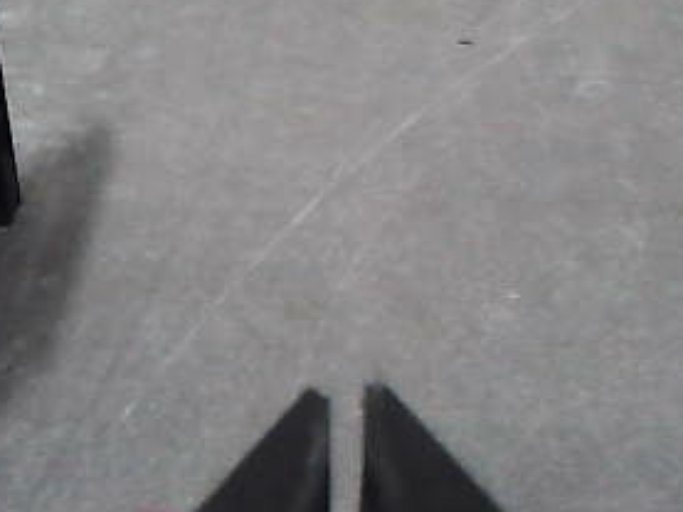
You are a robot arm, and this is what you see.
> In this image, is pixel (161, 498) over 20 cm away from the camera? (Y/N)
Y
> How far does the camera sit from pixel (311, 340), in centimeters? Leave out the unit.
30.8
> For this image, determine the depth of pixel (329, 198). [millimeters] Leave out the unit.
360
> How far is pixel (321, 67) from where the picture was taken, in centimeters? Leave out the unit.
42.7
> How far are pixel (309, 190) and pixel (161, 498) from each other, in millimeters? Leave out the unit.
129
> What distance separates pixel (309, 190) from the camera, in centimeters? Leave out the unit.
36.2
